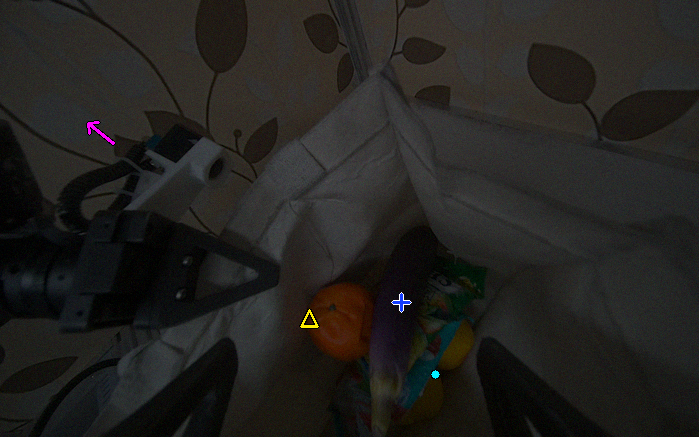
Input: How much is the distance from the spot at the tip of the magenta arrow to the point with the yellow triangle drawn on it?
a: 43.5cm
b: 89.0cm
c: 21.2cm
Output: a
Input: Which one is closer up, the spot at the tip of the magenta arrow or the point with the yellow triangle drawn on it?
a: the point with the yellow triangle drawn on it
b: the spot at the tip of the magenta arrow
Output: a
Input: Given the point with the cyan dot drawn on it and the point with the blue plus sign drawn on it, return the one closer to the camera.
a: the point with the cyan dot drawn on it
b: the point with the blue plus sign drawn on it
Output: b
